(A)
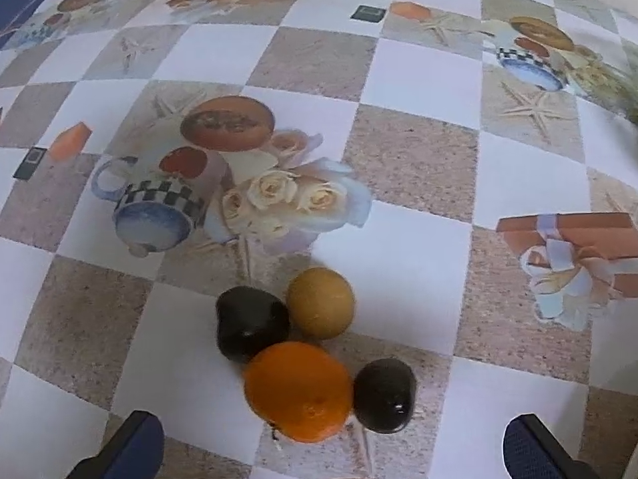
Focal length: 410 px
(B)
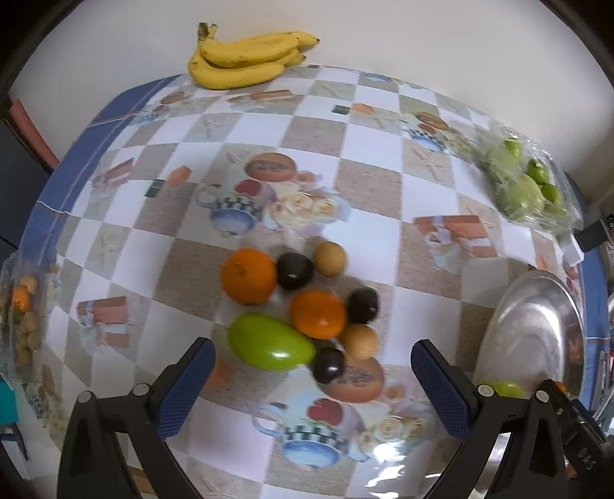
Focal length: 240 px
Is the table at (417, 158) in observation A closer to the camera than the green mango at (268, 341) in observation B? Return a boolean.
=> false
